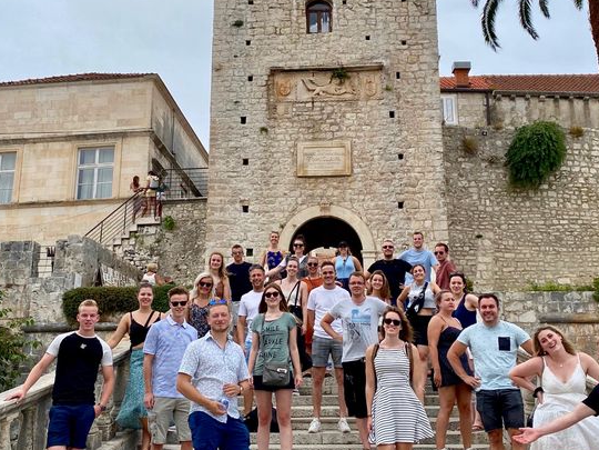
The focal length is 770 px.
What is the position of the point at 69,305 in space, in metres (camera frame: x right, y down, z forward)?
(-4.49, 1.55, 15.03)

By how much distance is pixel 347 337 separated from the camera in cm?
746

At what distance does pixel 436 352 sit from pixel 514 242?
16.3 m

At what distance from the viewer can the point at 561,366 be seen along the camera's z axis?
18.5ft

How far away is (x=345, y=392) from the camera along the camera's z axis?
778cm

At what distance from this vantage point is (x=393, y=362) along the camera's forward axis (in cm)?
597

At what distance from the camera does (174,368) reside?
675 cm

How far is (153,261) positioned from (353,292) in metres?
12.9

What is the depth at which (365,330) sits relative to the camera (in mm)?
7429

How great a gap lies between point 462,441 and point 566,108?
75.3 ft

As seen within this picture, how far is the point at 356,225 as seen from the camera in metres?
17.9

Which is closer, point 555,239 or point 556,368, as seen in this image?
point 556,368

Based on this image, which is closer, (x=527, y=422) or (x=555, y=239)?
(x=527, y=422)

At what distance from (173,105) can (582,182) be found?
13345mm

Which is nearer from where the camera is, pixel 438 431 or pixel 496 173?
pixel 438 431

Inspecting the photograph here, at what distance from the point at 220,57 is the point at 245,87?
1034 millimetres

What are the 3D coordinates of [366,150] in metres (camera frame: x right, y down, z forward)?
(1.60, -1.79, 18.29)

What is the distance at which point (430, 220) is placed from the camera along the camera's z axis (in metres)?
17.7

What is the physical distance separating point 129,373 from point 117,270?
9391 mm

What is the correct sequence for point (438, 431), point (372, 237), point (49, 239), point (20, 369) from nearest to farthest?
point (438, 431), point (20, 369), point (372, 237), point (49, 239)

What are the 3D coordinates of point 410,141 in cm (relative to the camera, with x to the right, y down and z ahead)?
(265, -199, 1822)

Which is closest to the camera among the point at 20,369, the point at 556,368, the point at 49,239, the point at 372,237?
the point at 556,368

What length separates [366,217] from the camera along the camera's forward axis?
58.8 ft
